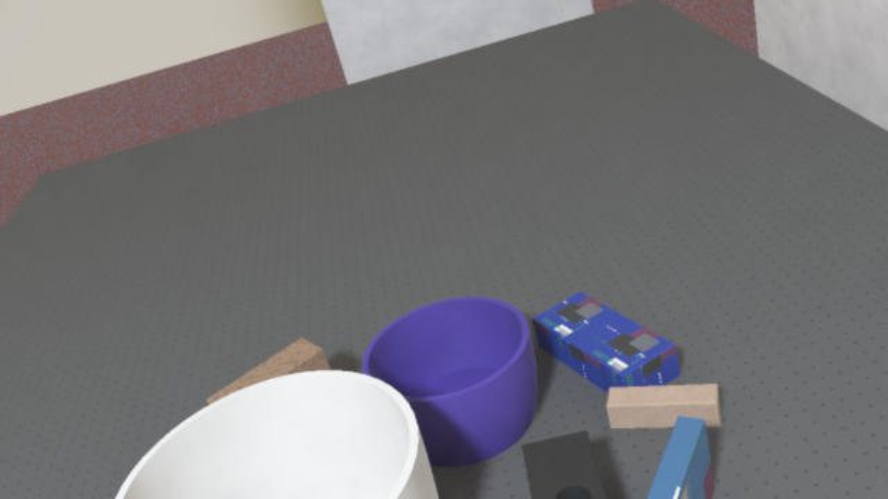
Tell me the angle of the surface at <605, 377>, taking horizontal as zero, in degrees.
90°

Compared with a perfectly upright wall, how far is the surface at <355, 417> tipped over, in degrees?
2°

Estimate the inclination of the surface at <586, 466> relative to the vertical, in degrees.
90°

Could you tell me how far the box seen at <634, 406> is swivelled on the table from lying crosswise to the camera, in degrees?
15°

